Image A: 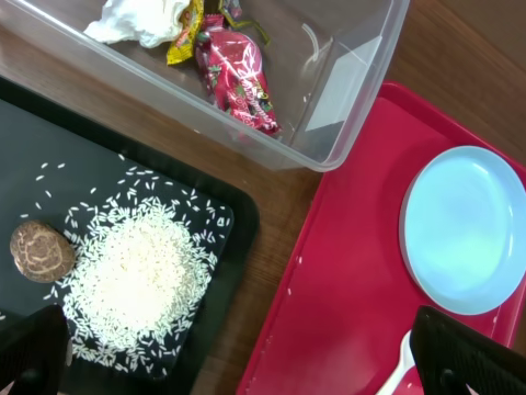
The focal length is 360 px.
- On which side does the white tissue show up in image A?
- Left.
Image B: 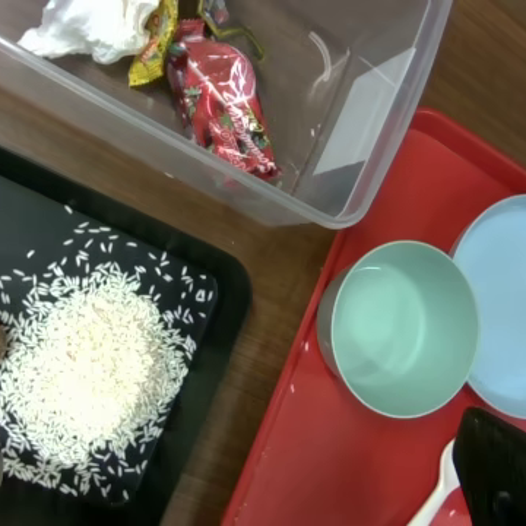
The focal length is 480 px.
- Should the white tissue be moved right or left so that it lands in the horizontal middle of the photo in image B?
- Right.
